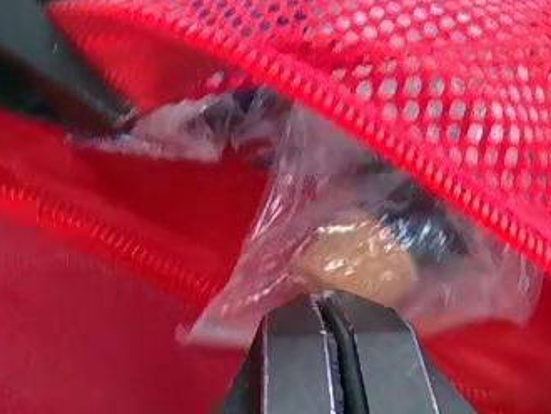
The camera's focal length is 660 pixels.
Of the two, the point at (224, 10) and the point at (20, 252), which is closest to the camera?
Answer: the point at (224, 10)
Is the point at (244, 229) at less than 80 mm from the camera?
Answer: no
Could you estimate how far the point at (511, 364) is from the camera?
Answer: 105 mm
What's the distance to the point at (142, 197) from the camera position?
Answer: 117 mm
